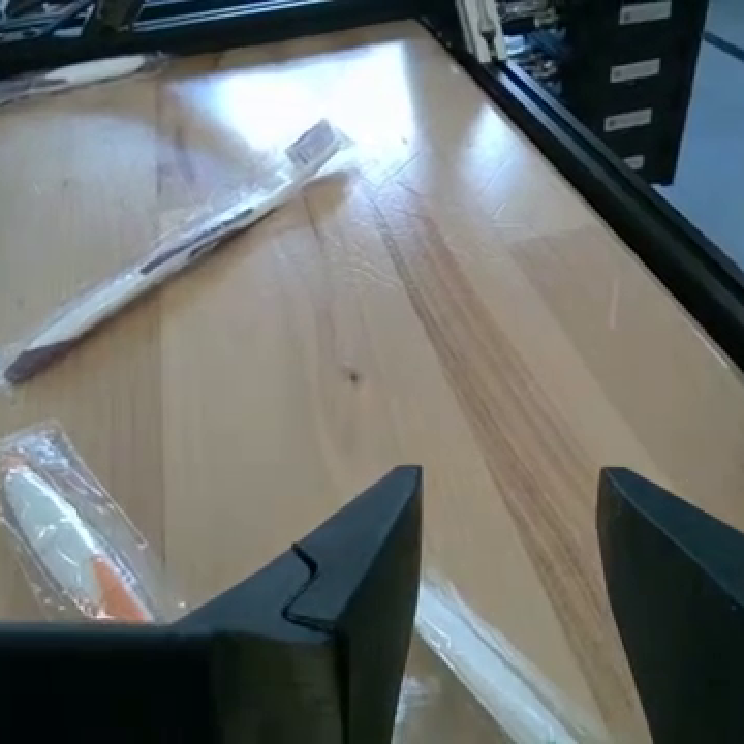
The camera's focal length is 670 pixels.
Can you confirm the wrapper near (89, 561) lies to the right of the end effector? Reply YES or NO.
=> NO
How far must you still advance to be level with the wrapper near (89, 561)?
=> ~2.0 inches
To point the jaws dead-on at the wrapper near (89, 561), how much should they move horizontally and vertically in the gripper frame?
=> 4.1 inches left, 2.0 inches down
